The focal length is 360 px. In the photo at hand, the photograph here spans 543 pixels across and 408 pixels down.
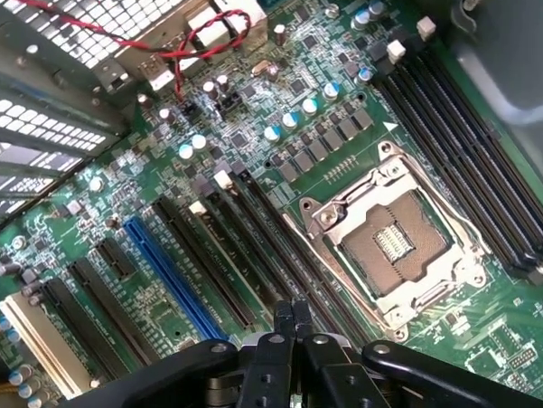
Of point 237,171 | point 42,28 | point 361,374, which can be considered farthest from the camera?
point 237,171

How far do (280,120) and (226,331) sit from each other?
5.01 inches

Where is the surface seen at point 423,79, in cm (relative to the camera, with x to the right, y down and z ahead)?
(8.6, -7.1, 20.3)

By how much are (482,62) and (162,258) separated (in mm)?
208

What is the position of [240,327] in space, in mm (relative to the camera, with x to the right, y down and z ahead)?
(-17, 69, 197)

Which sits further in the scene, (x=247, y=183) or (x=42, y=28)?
(x=247, y=183)

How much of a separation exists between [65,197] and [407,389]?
202 mm

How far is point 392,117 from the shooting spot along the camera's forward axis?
0.681 feet

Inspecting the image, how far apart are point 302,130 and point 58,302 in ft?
0.557

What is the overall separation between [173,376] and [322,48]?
7.35 inches

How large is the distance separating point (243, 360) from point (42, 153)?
13.9cm

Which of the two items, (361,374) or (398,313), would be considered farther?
(398,313)

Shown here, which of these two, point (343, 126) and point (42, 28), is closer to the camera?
point (42, 28)

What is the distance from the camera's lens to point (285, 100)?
0.207 meters

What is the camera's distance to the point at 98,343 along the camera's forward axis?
8.00 inches

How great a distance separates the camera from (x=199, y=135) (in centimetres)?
19.9

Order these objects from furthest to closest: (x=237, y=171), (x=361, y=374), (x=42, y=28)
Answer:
(x=237, y=171), (x=42, y=28), (x=361, y=374)

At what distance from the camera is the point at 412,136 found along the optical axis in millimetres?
206

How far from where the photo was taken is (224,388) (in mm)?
97

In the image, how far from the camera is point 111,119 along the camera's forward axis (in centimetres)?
19.0

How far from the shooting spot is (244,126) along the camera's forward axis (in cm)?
20.7

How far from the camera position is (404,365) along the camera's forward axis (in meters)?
0.094

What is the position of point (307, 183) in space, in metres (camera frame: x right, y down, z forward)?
(0.021, -0.012, 0.207)
